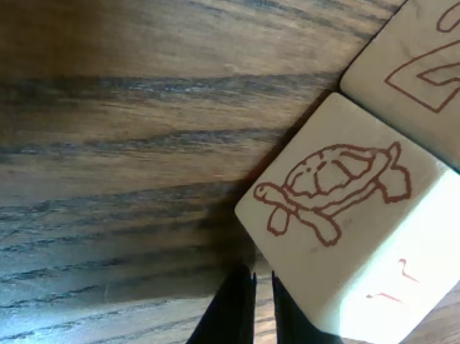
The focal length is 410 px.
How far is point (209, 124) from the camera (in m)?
0.07
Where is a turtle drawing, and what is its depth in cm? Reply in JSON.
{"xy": [347, 170], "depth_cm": 6.7}
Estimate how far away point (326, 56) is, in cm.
7.3
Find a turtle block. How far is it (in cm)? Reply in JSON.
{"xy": [372, 225], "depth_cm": 6.1}
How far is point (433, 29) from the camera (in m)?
0.07
